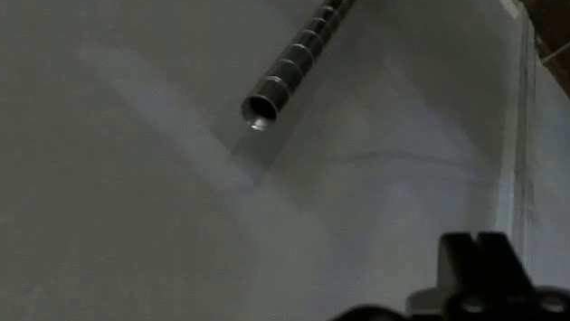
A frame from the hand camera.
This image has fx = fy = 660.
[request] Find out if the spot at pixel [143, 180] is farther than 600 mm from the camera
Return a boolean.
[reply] false
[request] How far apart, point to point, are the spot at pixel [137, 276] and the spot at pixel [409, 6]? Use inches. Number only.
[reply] 21.8
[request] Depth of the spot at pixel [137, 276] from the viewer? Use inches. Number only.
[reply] 12.5
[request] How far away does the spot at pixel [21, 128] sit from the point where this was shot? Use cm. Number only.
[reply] 31.7
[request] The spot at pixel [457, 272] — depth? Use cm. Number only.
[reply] 14.1
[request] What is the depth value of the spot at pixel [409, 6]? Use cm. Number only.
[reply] 77.3
